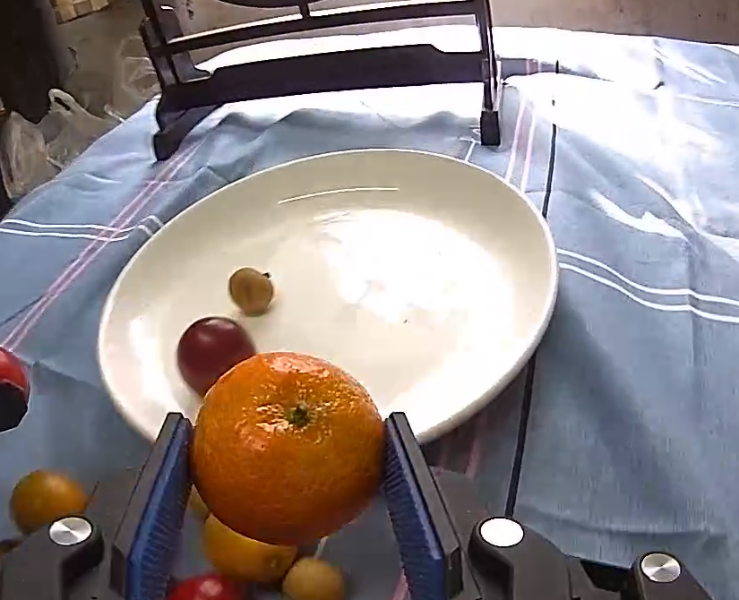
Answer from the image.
From this vantage point, how far off is point [638, 189] in cm? 36.4
From this vantage point, how far off is point [54, 346] in cm? 31.8
From this vantage point, how far off is point [25, 98] in cm? 132.9
From this vantage point, how far off is point [338, 87] in cm? 52.1
From this vantage point, how far off is point [230, 17] in cm? 122.1
From this vantage point, how far off is point [243, 123] in cm? 54.2
